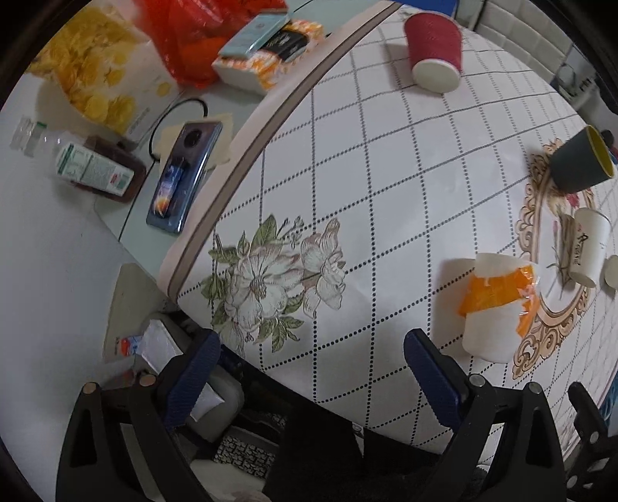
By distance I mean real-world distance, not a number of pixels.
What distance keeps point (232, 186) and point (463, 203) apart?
0.264 m

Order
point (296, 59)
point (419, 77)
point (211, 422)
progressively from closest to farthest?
point (419, 77) → point (296, 59) → point (211, 422)

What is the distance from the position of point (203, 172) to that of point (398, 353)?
317 millimetres

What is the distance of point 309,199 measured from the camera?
244 mm

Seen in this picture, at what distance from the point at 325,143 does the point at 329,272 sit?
144 millimetres

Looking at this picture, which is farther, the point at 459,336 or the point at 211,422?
the point at 211,422

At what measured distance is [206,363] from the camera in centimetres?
9.3

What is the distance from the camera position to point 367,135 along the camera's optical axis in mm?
236

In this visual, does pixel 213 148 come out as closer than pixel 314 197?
No

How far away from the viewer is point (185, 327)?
2.266 feet

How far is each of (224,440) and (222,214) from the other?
2.284 ft

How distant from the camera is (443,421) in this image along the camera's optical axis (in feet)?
0.210

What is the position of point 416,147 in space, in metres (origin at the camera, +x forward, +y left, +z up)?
(0.226, -0.119, 0.130)

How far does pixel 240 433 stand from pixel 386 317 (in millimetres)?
667

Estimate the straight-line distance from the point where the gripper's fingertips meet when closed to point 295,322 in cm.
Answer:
11.2

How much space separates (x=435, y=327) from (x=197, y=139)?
0.372 m

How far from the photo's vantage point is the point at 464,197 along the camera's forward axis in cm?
21.4

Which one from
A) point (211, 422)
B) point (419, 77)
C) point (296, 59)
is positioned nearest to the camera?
point (419, 77)

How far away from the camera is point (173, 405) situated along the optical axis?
0.061 m

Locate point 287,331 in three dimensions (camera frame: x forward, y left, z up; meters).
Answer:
(0.238, 0.023, -0.072)

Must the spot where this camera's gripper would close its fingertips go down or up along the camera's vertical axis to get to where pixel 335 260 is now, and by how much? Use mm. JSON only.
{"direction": "up", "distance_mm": 37}

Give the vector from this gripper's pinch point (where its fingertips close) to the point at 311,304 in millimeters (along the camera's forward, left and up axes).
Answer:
(106, -2, -7)

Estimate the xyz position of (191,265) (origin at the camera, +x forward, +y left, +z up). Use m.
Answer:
(0.261, 0.143, -0.004)

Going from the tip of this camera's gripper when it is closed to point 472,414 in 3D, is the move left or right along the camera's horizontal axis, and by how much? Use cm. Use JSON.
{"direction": "right", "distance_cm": 5.0}

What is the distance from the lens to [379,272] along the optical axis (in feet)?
0.744

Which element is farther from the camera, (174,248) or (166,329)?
(166,329)

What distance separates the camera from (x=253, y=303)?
0.810 feet
